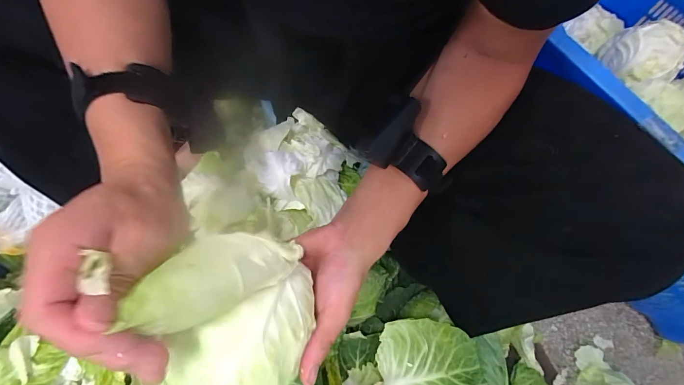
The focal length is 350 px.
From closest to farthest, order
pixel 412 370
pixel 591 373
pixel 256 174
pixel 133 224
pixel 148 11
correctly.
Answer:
pixel 133 224
pixel 148 11
pixel 256 174
pixel 412 370
pixel 591 373

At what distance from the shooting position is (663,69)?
584 millimetres

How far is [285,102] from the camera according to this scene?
484 millimetres

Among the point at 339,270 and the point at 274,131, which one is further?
the point at 274,131

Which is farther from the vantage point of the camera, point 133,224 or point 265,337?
point 265,337

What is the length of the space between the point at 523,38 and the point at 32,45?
1.907ft

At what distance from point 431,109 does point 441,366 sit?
0.388 meters

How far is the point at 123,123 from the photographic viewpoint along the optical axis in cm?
26.0

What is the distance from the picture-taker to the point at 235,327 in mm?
249

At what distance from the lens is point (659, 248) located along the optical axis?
0.944 ft

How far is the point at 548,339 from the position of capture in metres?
0.633

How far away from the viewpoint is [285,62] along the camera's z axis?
1.402 ft

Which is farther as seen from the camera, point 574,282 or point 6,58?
point 6,58

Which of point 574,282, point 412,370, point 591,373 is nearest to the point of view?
point 574,282

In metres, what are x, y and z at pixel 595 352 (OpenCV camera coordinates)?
(0.466, 0.293, 0.622)

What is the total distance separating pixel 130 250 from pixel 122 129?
0.325 ft

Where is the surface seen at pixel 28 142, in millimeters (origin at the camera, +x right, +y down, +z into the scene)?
(-415, -67, 491)

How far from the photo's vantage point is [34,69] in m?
0.479

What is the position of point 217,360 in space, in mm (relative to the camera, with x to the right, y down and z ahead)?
(-83, 112, 238)

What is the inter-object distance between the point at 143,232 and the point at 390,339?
1.383 feet

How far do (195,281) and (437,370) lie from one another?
1.458ft

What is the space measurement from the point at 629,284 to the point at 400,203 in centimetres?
22.3

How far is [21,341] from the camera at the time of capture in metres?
0.483
